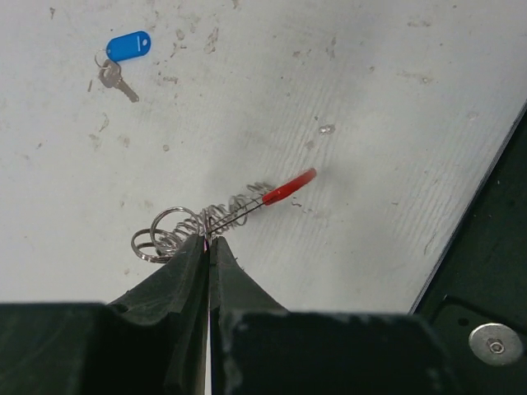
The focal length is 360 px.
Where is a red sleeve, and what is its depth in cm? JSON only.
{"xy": [290, 185], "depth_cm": 28.7}
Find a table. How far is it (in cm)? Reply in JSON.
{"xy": [384, 108], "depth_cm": 25.3}
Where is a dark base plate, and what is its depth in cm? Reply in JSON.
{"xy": [524, 248], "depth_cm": 22.8}
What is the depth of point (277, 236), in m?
0.30
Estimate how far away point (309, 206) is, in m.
0.28
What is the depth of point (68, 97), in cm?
37.3
